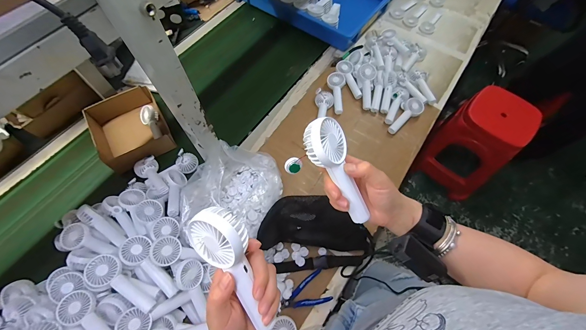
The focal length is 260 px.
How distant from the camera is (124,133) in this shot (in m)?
0.780

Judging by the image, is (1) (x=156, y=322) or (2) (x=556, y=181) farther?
(2) (x=556, y=181)

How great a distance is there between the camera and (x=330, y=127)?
0.991ft

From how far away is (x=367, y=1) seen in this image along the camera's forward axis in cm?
105.8

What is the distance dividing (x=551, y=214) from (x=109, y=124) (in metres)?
2.095

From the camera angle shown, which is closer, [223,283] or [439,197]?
[223,283]

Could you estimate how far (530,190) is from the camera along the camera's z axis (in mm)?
1476

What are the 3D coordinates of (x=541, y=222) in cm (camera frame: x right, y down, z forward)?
(133.9, 31.0, 138.8)

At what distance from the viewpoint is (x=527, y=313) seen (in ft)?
0.646

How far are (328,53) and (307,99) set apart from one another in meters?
0.221

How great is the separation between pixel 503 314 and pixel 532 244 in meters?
1.574

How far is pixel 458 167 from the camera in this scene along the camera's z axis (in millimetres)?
1294

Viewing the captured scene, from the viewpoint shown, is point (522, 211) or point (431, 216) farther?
point (522, 211)

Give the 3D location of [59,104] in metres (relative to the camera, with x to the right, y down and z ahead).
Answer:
(-0.651, -0.169, 0.719)

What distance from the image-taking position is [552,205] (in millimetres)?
1429

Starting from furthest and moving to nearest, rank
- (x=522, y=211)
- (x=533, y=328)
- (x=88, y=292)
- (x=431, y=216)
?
(x=522, y=211)
(x=88, y=292)
(x=431, y=216)
(x=533, y=328)

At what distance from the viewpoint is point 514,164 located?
152.7 centimetres

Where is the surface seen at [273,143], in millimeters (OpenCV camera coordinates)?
(-58, -62, 758)

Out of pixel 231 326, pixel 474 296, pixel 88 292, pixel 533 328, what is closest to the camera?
pixel 533 328

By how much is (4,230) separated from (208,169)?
1.928 feet

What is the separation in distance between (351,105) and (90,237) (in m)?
0.774

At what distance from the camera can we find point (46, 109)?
70.3 centimetres

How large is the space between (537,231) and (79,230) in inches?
76.25
